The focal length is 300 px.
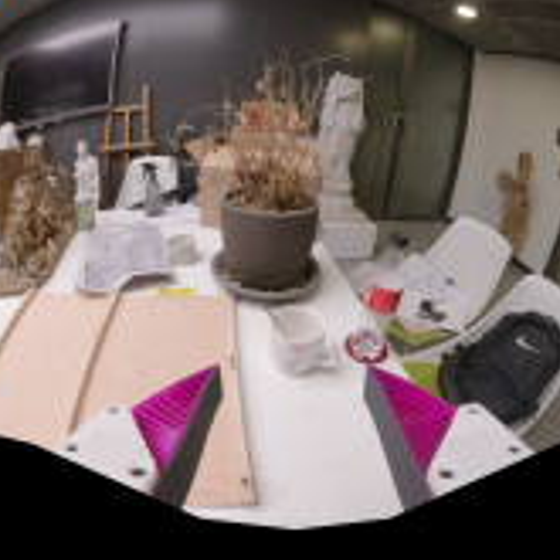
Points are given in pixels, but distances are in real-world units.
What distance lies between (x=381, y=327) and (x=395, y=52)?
3.335 m

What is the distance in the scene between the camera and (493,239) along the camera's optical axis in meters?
1.034

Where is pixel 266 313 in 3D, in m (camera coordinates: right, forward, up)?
(-0.029, 0.627, -0.072)

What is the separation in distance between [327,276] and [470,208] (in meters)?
3.660

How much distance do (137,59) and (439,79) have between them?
332.1 cm

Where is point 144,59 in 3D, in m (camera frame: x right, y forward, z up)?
(-1.209, 1.786, 1.843)

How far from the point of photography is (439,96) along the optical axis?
2.701 m

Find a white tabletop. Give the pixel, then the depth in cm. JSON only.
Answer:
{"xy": [307, 442], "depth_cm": 37.9}

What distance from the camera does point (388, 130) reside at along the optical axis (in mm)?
2866

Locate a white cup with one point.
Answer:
(300, 337)

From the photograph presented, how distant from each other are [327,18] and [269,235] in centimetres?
275.0

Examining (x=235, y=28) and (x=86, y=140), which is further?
(x=86, y=140)

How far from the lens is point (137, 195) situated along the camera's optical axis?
178.1 cm

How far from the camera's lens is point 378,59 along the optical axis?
2.371 m

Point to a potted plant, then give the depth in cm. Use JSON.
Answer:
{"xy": [269, 215], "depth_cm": 56.3}

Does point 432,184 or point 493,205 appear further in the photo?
point 432,184

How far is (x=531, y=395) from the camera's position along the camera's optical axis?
1.794 feet

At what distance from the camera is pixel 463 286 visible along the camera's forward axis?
1.176 m

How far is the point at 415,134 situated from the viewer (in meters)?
2.939

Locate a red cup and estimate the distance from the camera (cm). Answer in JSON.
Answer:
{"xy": [385, 300], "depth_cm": 44.8}

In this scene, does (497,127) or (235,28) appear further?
(497,127)
